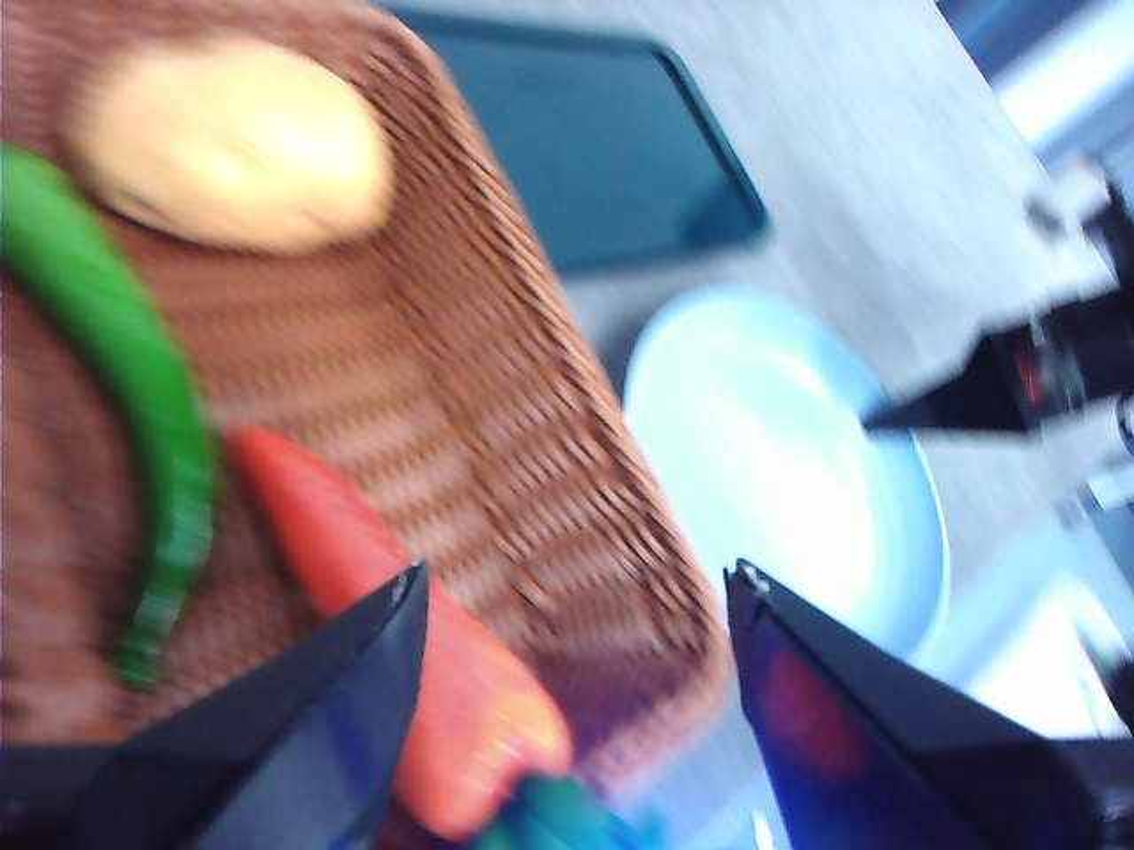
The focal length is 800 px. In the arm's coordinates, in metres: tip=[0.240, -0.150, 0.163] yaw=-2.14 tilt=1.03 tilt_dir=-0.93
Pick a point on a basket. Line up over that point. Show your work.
Basket: at (419, 353)
Spot straight below the gripper: (330, 751)
Offset right in the image ≈ 0.007 m
Offset up in the image ≈ 0.145 m
Image right, in the arm's axes = (cos(yaw), sin(yaw)) = (cos(-2.14), sin(-2.14)) = (-0.539, -0.842)
Image up, in the arm's axes = (-sin(yaw), cos(yaw)) = (0.842, -0.539)
Move = offset right × image right + offset up × image up = 0.007 × (-0.539, -0.842) + 0.145 × (0.842, -0.539) = (0.118, -0.084) m
New position = tip + move = (0.240, -0.150) + (0.118, -0.084) = (0.358, -0.234) m
Distance to move = √(0.118² + (-0.084)²) = 0.145 m
Lined up to begin with (within 0.02 m)? 0.145 ≥ 0.02, so no
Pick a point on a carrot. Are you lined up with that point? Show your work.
Carrot: at (486, 726)
Spot straight below the gripper: (330, 751)
Offset right in the image ≈ -0.029 m (measured in the arm's xy plane; from this camera angle, the point appears right of the landing spot)
Offset up in the image ≈ -0.031 m (measured in the arm's xy plane; from this camera angle, the point appears above the landing spot)
Image right, in the arm's axes = (cos(yaw), sin(yaw)) = (cos(-2.14), sin(-2.14)) = (-0.539, -0.842)
Image up, in the arm's axes = (-sin(yaw), cos(yaw)) = (0.842, -0.539)
Move = offset right × image right + offset up × image up = -0.029 × (-0.539, -0.842) + (-0.031) × (0.842, -0.539) = (-0.010, 0.041) m
New position = tip + move = (0.240, -0.150) + (-0.010, 0.041) = (0.230, -0.109) m
Distance to move = √((-0.010)² + 0.041²) = 0.042 m
Lined up (within 0.02 m)? 0.042 ≥ 0.02, so no
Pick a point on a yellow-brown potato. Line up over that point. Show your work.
Yellow-brown potato: at (222, 140)
Spot straight below the gripper: (330, 751)
Offset right in the image ≈ -0.077 m
Offset up in the image ≈ 0.158 m
Image right, in the arm's axes = (cos(yaw), sin(yaw)) = (cos(-2.14), sin(-2.14)) = (-0.539, -0.842)
Image up, in the arm's axes = (-sin(yaw), cos(yaw)) = (0.842, -0.539)
Move = offset right × image right + offset up × image up = -0.077 × (-0.539, -0.842) + 0.158 × (0.842, -0.539) = (0.175, -0.020) m
New position = tip + move = (0.240, -0.150) + (0.175, -0.020) = (0.415, -0.170) m
Distance to move = √(0.175² + (-0.020)²) = 0.176 m
Lined up to begin with (within 0.02 m)? 0.176 ≥ 0.02, so no
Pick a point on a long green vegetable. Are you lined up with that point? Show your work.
Long green vegetable: at (61, 255)
Spot straight below the gripper: (330, 751)
Offset right in the image ≈ -0.107 m
Offset up in the image ≈ 0.117 m
Image right, in the arm's axes = (cos(yaw), sin(yaw)) = (cos(-2.14), sin(-2.14)) = (-0.539, -0.842)
Image up, in the arm's axes = (-sin(yaw), cos(yaw)) = (0.842, -0.539)
Move = offset right × image right + offset up × image up = -0.107 × (-0.539, -0.842) + 0.117 × (0.842, -0.539) = (0.156, 0.027) m
New position = tip + move = (0.240, -0.150) + (0.156, 0.027) = (0.396, -0.123) m
Distance to move = √(0.156² + 0.027²) = 0.158 m
Lined up (within 0.02 m)? 0.158 ≥ 0.02, so no
